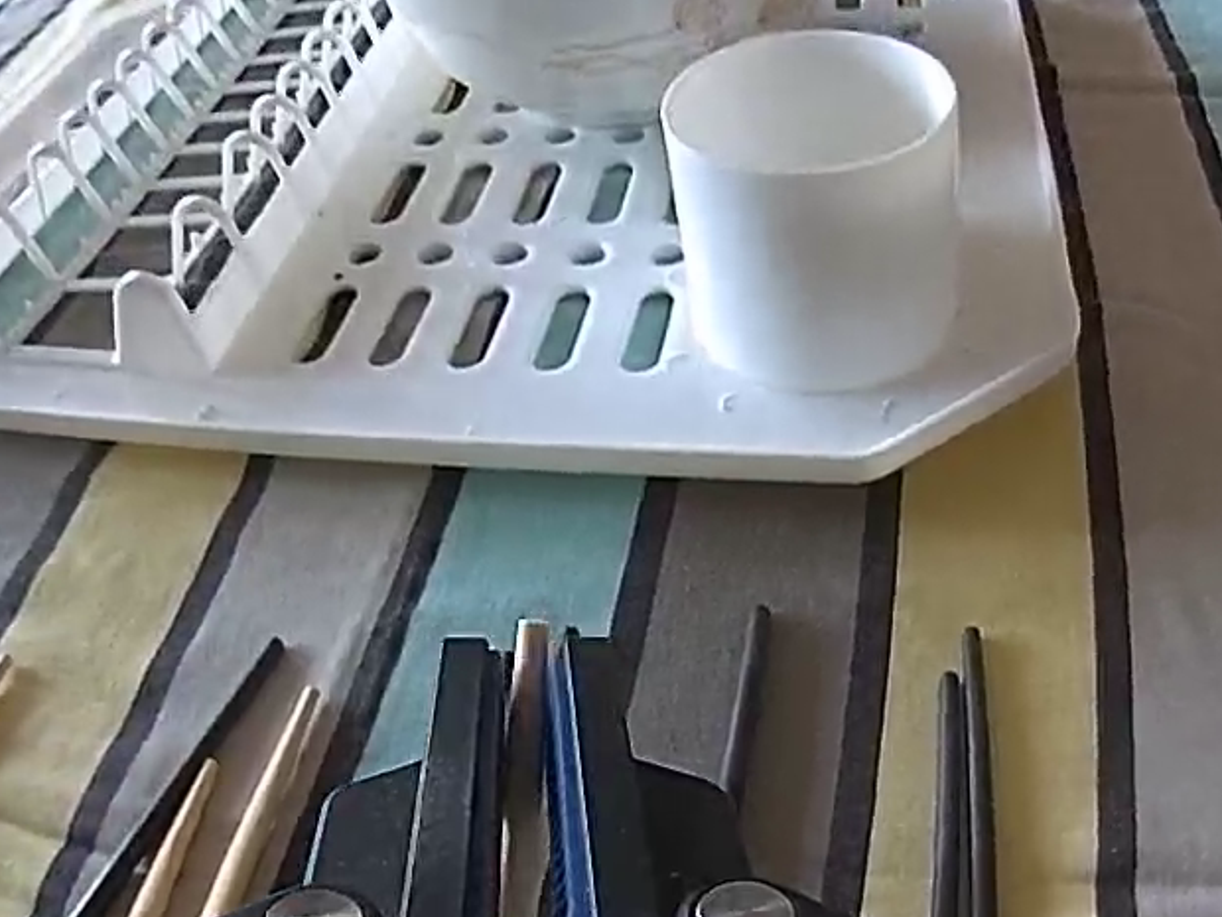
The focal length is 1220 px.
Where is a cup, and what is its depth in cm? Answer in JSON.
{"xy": [840, 202], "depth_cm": 24.0}
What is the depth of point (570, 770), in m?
0.101
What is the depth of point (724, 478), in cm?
27.7
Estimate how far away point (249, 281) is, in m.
0.343
